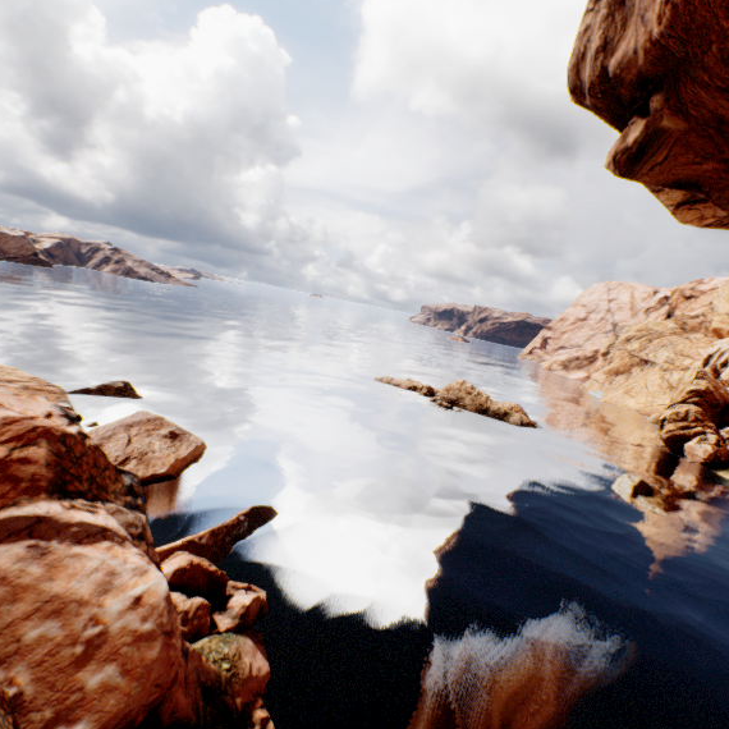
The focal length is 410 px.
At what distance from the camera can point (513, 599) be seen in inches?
546

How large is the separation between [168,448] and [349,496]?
7.99 metres

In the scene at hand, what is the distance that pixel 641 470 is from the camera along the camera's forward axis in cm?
3187

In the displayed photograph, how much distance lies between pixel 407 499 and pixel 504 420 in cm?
2229

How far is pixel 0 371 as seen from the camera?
6.25 metres

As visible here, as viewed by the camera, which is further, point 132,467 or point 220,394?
point 220,394

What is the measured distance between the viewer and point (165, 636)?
459 centimetres

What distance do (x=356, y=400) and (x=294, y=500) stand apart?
734 inches

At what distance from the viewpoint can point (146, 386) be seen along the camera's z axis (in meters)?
28.2

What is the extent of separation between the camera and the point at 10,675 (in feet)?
12.6

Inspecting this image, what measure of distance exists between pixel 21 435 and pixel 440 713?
10244mm

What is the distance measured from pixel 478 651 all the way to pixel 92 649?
1057 centimetres

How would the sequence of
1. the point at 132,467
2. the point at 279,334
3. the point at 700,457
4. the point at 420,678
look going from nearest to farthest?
the point at 420,678
the point at 132,467
the point at 700,457
the point at 279,334

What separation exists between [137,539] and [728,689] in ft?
53.6

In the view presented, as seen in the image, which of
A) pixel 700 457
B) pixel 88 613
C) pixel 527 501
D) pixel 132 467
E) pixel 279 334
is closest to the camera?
pixel 88 613

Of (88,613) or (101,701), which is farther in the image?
(88,613)

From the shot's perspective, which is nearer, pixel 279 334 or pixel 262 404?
pixel 262 404

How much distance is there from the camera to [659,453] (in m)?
38.6

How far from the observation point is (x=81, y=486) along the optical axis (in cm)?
553

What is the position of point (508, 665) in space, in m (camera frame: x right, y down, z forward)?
(3.88, 8.13, 11.11)

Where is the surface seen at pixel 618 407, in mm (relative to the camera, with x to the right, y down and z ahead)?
(38666, 6516, 62734)

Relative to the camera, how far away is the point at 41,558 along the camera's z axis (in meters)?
4.51

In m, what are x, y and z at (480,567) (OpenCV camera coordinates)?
(4.31, 7.54, 15.30)
